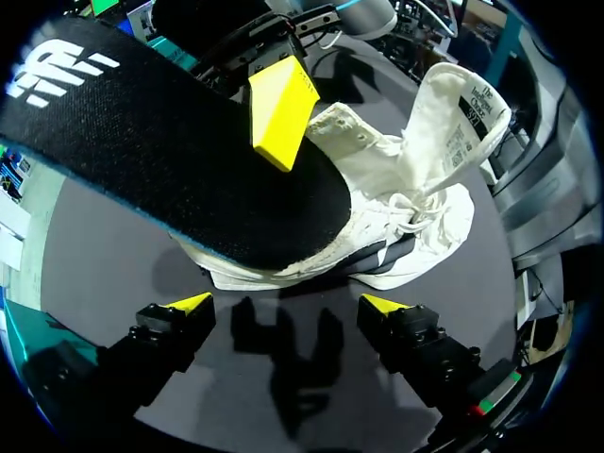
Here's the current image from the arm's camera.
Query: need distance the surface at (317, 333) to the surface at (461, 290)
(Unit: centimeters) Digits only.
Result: 18.1
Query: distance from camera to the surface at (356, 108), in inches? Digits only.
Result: 11.2
